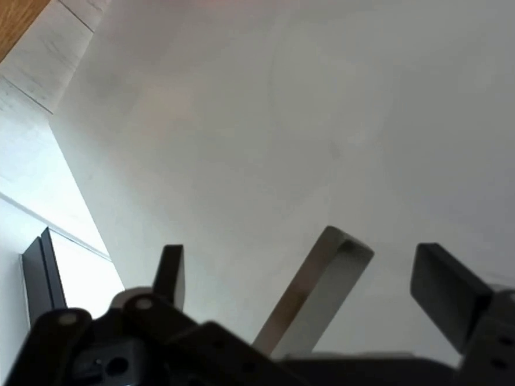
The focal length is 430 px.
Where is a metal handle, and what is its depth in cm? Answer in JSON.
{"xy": [318, 290], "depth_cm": 16.6}
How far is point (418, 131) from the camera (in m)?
0.237
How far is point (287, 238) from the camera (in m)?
0.279
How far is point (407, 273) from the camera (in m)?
0.212
